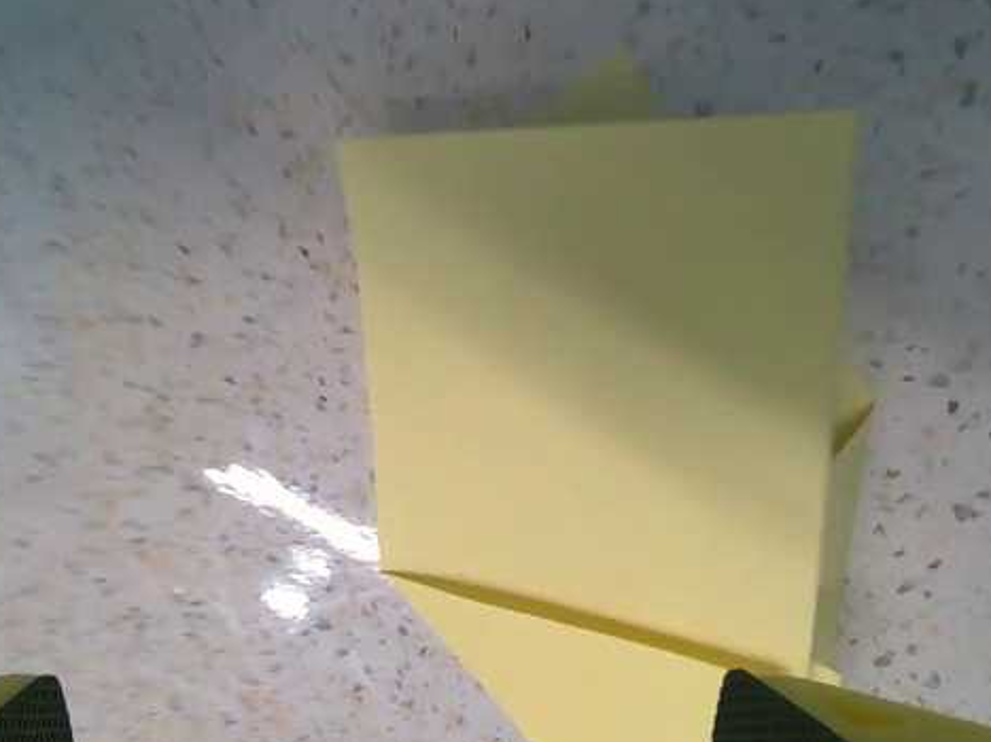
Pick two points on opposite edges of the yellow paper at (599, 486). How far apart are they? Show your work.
Actual size: about 10.1 cm
Edges: (378, 500), (858, 471)
Apparent size = sqrt((858 - 378)^2 + (500 - 471)^2) = 481 px
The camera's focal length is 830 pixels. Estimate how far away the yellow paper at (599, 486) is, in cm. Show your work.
Depth = focal length * actual size / apparent size = 830 * 10.1 / 481 = 17.4 cm
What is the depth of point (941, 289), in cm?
15.5
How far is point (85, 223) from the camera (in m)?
0.208
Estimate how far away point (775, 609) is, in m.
0.159
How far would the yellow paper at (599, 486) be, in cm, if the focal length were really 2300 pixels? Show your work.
Depth = focal length * actual size / apparent size = 2300 * 10.1 / 481 = 48.3 cm
